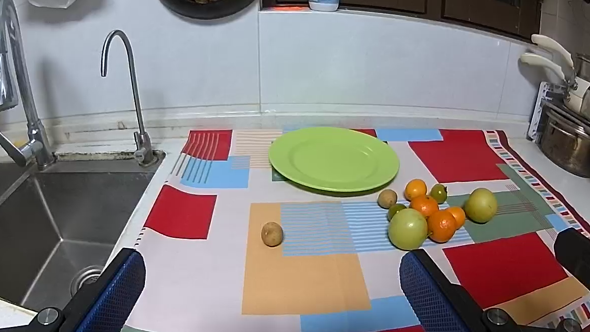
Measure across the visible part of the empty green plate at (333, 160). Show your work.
True size ~ 21.7 cm
Edge pixels: (268, 153), (399, 167)
Size in the image = sqrt((399 - 268)**2 + (167 - 153)**2) = 132 px
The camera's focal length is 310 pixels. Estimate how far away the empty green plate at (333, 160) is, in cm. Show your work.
Depth = focal length * true size / size in the image = 310 * 21.7 / 132 = 51.0 cm
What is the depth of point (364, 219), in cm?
38.8
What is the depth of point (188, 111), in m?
0.615
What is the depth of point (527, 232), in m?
0.334
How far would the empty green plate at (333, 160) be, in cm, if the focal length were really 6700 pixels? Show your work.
Depth = focal length * true size / size in the image = 6700 * 21.7 / 132 = 1101.4 cm
